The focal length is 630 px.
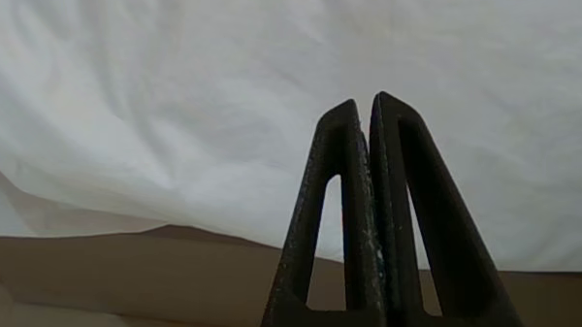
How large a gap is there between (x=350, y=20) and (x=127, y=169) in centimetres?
16.1

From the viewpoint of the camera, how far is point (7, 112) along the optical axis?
0.375 metres

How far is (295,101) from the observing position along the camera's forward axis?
384 millimetres

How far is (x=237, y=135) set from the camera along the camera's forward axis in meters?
0.383

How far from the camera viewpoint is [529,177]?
367mm

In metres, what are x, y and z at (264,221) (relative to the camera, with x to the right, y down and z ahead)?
(-0.015, 0.036, 0.387)

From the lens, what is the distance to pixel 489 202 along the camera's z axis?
37.5cm

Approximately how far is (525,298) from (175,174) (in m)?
0.445

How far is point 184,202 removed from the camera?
15.17 inches

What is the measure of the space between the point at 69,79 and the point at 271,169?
0.427 ft

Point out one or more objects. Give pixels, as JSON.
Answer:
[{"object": "bed", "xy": [271, 275]}]

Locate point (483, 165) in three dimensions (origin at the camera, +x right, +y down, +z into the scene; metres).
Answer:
(0.116, 0.001, 0.370)

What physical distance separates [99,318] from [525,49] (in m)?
0.679

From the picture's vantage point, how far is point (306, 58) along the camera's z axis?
0.380 m

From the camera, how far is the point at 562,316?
0.677m
